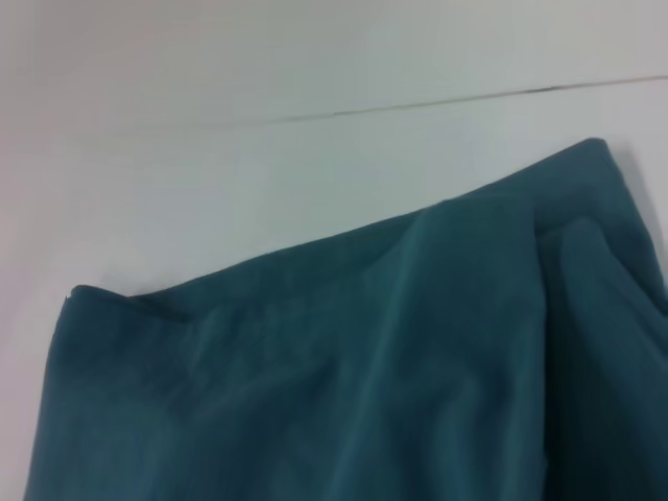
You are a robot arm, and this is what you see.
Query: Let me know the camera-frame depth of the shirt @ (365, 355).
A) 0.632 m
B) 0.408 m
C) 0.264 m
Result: C) 0.264 m
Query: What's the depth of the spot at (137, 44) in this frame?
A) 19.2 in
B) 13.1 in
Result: A) 19.2 in
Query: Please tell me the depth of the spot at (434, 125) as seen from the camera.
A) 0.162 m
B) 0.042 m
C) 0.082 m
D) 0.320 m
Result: D) 0.320 m
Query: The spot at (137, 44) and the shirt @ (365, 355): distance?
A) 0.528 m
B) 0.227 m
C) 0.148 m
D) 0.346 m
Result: D) 0.346 m
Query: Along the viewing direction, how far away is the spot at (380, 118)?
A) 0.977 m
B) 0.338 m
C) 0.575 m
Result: B) 0.338 m
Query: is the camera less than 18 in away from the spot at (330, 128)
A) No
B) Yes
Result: B) Yes
